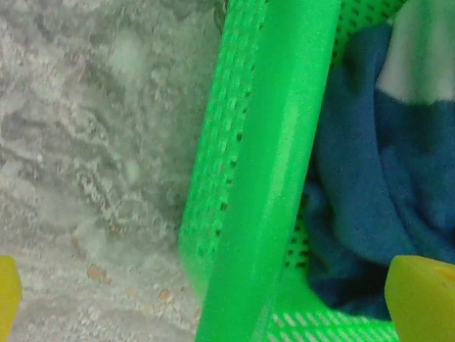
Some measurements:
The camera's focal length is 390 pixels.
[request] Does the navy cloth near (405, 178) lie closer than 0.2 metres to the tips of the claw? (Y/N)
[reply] Y
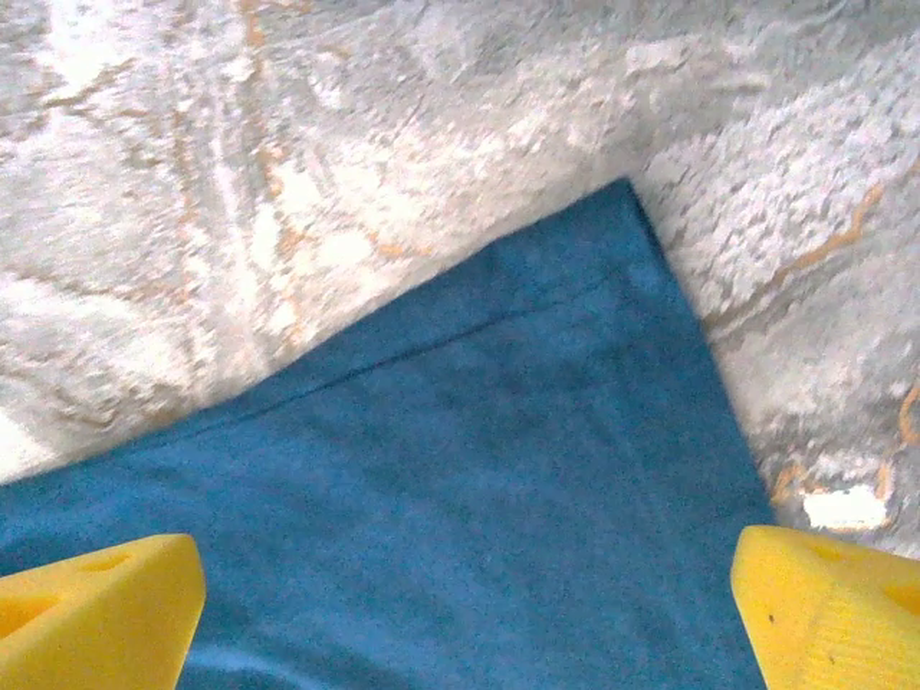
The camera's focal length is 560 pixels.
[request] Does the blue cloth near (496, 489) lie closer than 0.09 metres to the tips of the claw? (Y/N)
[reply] Y
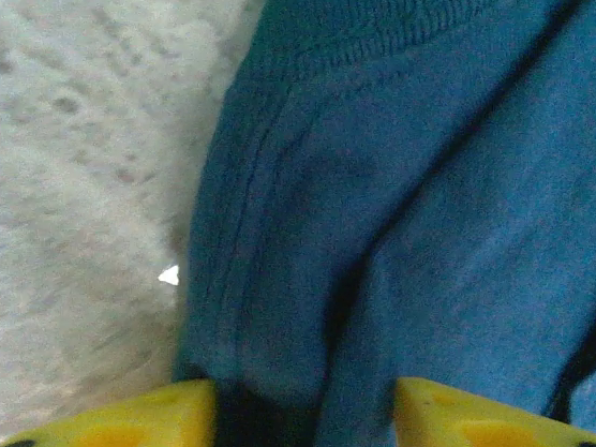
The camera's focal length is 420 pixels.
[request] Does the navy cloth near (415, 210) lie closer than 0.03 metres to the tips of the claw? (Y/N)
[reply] N
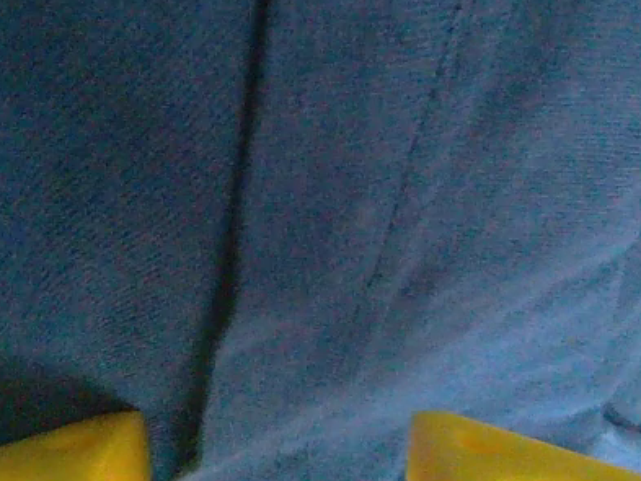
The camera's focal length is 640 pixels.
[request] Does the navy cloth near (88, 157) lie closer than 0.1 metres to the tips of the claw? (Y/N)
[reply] Y
